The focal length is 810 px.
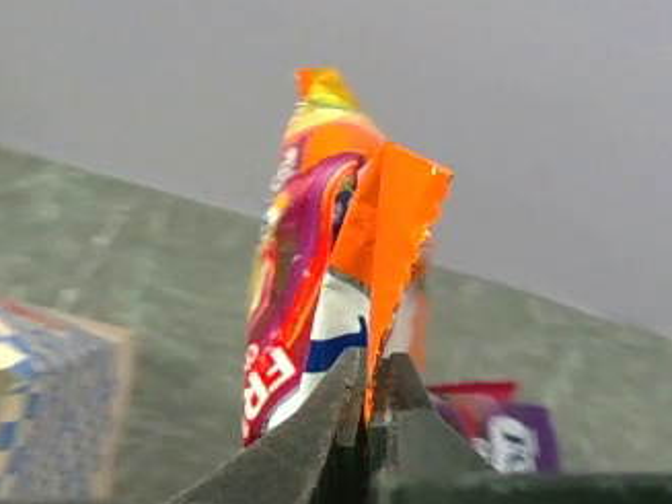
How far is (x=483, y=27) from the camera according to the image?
26.32 inches

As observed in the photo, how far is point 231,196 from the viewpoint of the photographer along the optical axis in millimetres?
851

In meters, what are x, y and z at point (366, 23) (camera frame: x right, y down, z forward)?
(0.027, -0.193, 0.690)

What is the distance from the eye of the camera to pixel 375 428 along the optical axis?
10.2cm

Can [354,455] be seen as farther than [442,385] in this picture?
No

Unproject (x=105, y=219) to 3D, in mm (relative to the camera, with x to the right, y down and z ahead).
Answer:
(-224, -32, 815)

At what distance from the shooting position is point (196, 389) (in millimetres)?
692

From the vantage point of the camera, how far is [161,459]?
2.101 feet

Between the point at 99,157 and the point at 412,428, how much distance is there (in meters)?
0.803

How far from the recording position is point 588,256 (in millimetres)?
805

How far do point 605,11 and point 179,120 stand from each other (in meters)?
0.408

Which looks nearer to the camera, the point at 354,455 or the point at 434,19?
the point at 354,455

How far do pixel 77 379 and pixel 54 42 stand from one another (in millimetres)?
431

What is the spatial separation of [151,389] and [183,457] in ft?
0.230

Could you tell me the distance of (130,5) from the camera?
0.728 metres

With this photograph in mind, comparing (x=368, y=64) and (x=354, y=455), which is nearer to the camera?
(x=354, y=455)

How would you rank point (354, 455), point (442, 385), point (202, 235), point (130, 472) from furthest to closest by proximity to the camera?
point (202, 235) → point (442, 385) → point (130, 472) → point (354, 455)

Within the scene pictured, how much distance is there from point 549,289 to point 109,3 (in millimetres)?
510

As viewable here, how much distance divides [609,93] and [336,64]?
0.788 ft

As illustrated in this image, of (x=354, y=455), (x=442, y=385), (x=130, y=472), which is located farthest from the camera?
(x=442, y=385)

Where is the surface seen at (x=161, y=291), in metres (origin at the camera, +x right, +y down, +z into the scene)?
(-0.160, 0.036, 0.763)

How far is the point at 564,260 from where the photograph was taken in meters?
0.814

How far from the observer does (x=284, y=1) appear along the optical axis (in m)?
0.694
